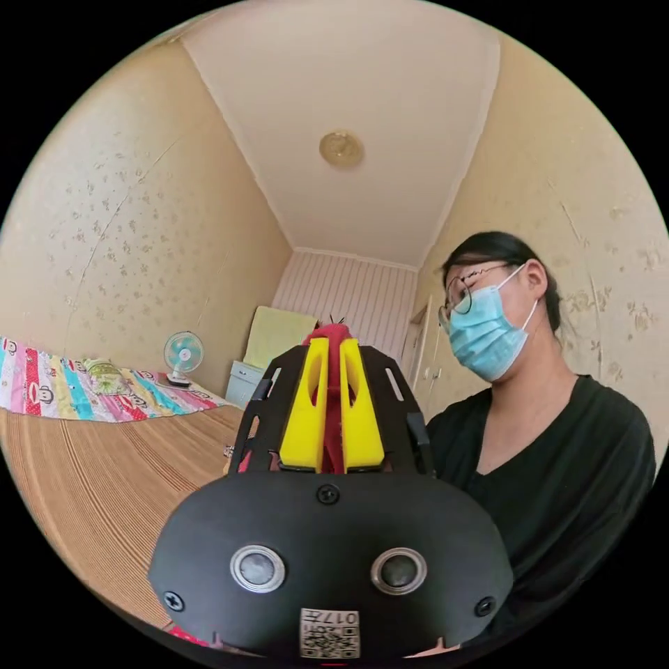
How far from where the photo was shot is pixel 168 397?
3.840 feet

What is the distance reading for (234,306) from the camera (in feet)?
8.316

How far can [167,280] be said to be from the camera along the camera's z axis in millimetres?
1451

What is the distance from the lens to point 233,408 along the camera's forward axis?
1533 mm

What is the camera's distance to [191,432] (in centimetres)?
90.7

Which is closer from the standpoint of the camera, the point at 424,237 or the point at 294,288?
the point at 424,237

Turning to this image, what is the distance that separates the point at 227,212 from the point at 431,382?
117.58 inches

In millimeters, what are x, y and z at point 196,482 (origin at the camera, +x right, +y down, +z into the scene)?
(-587, 582, 559)

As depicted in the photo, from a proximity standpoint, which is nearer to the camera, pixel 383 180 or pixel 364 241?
pixel 383 180

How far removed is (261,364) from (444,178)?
3.424 meters

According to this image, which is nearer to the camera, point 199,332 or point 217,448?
point 217,448

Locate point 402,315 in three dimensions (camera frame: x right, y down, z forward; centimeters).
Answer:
(105.1, -42.5, 311.9)

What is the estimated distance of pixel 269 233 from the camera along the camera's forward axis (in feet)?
9.212

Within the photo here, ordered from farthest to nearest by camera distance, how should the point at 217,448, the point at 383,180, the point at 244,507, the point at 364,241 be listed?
the point at 364,241 → the point at 383,180 → the point at 217,448 → the point at 244,507

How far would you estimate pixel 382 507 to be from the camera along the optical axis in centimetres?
4.3

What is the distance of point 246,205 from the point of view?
2.155 m

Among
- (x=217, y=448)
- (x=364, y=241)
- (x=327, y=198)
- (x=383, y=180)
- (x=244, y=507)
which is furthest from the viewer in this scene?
(x=364, y=241)

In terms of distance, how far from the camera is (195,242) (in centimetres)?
163.9

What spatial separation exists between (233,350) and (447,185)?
3.563 metres

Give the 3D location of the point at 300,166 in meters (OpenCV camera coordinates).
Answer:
(-0.481, -2.229, 1.904)

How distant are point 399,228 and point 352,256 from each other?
109.0 cm

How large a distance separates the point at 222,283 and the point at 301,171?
70.75 inches

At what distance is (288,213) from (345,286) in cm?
157.4
